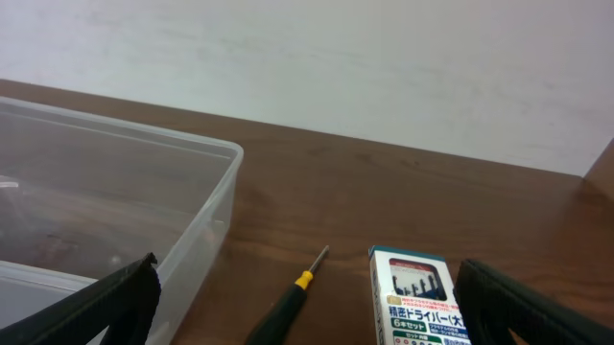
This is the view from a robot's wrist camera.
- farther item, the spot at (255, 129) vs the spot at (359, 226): The spot at (255, 129)
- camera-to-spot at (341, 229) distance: 38.1 centimeters
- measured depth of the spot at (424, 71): 53.4 centimeters
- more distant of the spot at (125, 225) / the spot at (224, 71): The spot at (224, 71)
